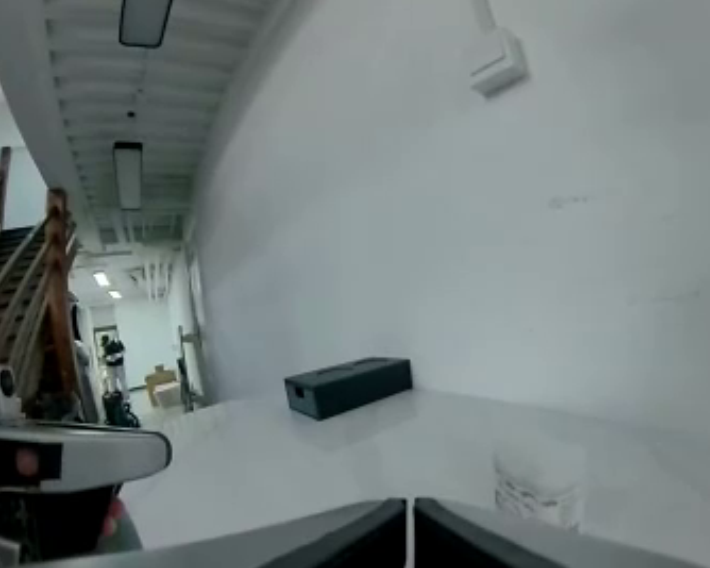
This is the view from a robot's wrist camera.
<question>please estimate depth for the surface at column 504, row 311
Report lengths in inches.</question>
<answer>roughly 19.4 in</answer>
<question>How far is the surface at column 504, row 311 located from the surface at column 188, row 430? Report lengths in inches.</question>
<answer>roughly 26.2 in</answer>
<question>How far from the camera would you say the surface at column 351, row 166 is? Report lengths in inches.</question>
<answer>roughly 33.5 in</answer>
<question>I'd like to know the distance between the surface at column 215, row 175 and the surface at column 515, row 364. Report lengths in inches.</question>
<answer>roughly 94.6 in</answer>
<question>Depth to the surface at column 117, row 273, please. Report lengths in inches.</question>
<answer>roughly 148.2 in</answer>
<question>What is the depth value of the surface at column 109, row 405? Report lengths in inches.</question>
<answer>roughly 119.1 in</answer>
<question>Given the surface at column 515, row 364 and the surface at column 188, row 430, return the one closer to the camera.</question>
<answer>the surface at column 515, row 364</answer>
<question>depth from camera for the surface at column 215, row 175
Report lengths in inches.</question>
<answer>roughly 90.1 in</answer>
